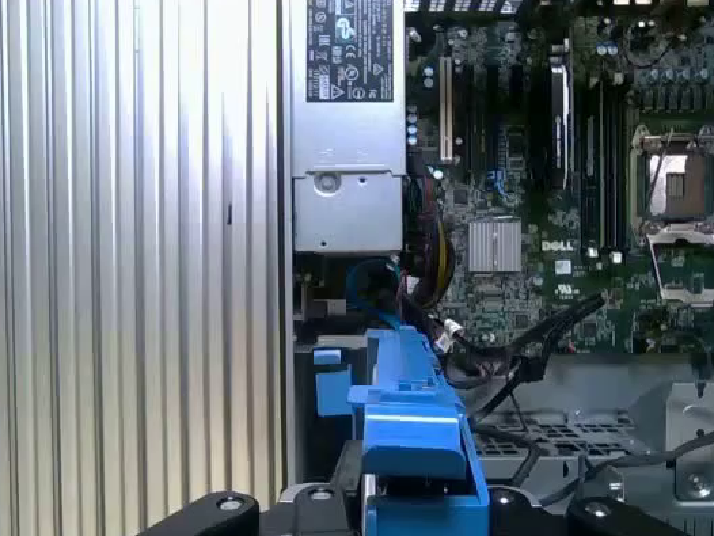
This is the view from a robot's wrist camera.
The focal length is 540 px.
The distance between the lens and the blue carrier located at (418, 506) is 10 cm.
A straight line from the spot at (189, 240) to the blue carrier located at (418, 506) would be 41 cm long.
The spot at (610, 204) lies at roughly 44 cm from the camera.
The depth of the spot at (288, 140) is 31 cm.
The camera sees the spot at (189, 240) at a depth of 48 cm.
